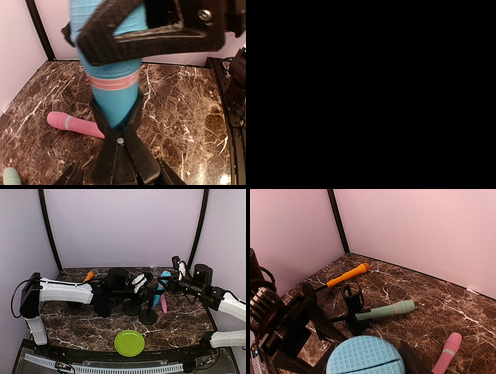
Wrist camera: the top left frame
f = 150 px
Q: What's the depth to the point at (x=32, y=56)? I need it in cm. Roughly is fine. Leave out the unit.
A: 58
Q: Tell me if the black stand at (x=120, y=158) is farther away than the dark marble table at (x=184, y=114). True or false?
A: false
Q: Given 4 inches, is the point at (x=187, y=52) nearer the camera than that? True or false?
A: true
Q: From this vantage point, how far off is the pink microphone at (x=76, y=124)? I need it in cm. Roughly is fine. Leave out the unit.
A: 34
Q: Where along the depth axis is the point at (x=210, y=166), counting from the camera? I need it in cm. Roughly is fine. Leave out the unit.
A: 25
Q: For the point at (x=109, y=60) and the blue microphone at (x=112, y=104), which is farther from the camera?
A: blue microphone at (x=112, y=104)
